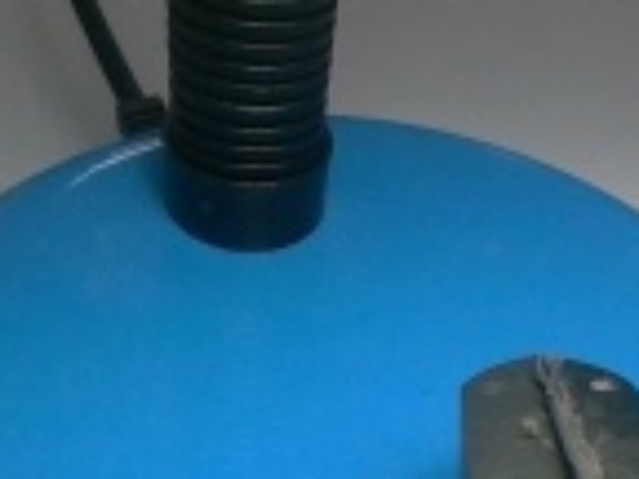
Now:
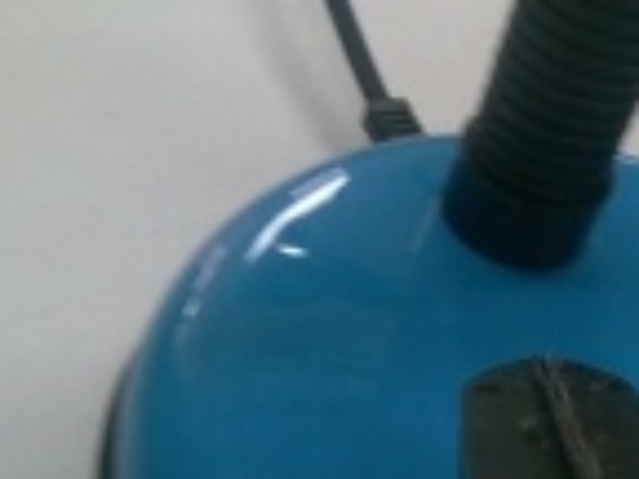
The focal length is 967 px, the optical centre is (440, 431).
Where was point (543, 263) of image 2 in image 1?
[275, 243]
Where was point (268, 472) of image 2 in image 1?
out of view
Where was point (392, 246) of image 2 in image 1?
[109, 249]
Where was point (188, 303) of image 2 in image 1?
out of view
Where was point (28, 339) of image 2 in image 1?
out of view
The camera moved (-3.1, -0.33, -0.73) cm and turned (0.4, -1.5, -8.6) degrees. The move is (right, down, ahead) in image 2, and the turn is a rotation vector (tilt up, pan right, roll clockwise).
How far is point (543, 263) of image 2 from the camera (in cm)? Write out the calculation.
Match in image 1: (275, 243)
Lens distortion: small
With the camera's turn undone = (275, 243) rotated by (-0.4, 1.5, 8.6) degrees = (330, 230)
Shift in x = 330 - 543 = -213 px
Pixels from centre = 330 - 440 = -110 px
Depth = (focal length × move right - pixels from centre × move ahead) / shift = (967 × (-3.1) - (-110) × (-0.73)) / (-213) = (-2997.7 - 80.3) / (-213) = -3078 / (-213) = 14.5 cm
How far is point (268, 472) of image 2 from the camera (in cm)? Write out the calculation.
Match in image 1: out of view, so can't triangulate
Depth ≈ 11.3 cm
